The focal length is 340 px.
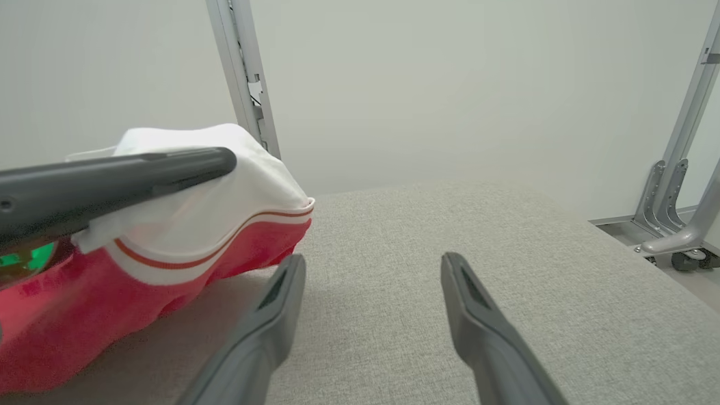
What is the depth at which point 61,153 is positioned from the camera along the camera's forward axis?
0.696 metres

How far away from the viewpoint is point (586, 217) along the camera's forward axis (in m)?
0.905

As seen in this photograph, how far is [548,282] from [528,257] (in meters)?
0.038

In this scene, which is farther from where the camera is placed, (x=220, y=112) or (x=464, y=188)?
(x=220, y=112)

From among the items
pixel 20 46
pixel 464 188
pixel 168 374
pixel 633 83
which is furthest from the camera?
pixel 633 83

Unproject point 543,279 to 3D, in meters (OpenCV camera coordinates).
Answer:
(0.160, 0.067, 0.283)

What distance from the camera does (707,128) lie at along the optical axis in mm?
785

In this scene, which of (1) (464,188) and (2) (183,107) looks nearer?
(1) (464,188)

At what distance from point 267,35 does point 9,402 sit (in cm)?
64.2

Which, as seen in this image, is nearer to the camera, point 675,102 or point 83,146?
point 83,146

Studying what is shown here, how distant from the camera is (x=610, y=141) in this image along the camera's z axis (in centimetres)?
81.8

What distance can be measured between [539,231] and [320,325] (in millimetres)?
258

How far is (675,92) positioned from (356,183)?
0.783m

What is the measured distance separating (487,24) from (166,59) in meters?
0.619

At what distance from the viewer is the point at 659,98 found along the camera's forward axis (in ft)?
2.558

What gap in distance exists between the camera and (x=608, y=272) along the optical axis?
0.960 feet

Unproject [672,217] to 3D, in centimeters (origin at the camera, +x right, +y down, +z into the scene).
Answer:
(85.6, 4.0, 87.9)

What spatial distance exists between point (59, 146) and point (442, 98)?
31.29 inches

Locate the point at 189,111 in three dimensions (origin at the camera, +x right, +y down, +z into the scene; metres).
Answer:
(-0.339, -0.178, 0.691)

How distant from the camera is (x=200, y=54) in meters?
0.653

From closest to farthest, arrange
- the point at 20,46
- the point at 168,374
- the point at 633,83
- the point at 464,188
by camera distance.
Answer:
the point at 168,374 → the point at 464,188 → the point at 20,46 → the point at 633,83

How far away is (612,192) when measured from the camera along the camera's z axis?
880mm

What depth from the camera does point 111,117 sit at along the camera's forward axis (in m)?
0.680
